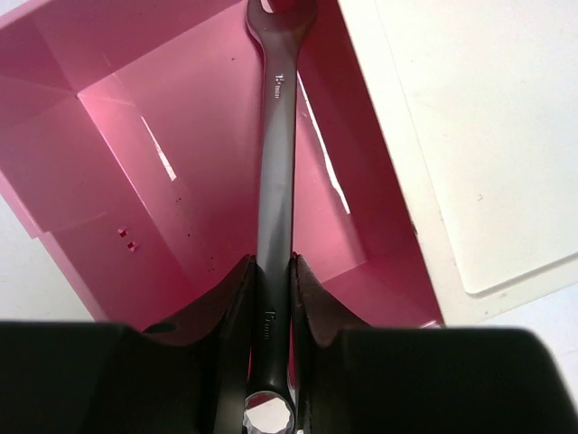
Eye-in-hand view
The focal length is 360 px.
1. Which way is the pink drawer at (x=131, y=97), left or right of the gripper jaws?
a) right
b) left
b
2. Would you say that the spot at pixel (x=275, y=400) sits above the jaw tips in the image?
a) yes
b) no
b
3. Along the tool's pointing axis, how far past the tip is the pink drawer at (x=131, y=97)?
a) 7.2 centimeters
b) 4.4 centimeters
a
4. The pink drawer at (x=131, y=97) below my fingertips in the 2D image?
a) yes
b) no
b
